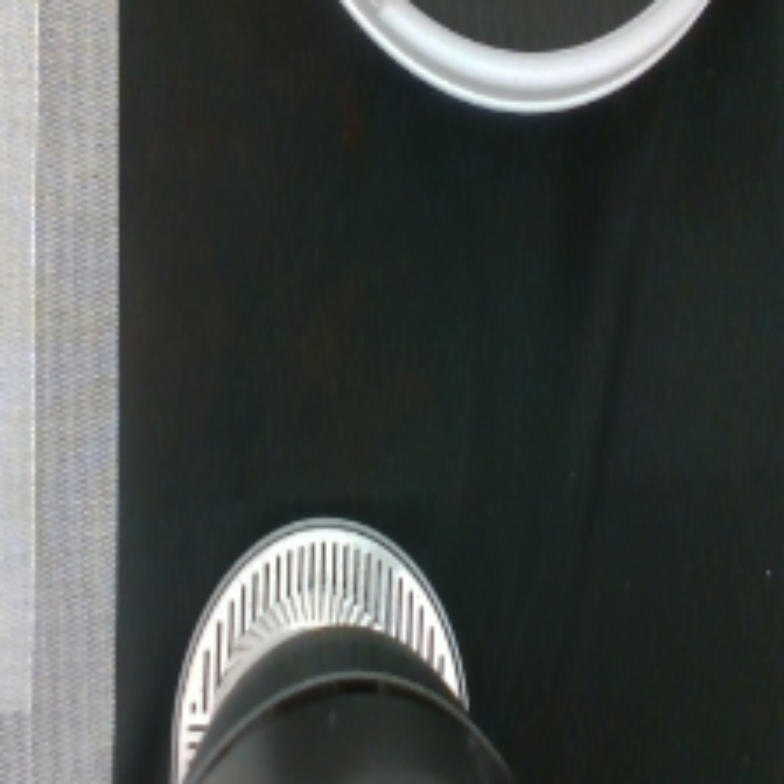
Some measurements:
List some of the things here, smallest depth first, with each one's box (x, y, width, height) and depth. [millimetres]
- round metal grate: [172, 518, 297, 266], 442 mm
- silver ring: [343, 0, 364, 112], 473 mm

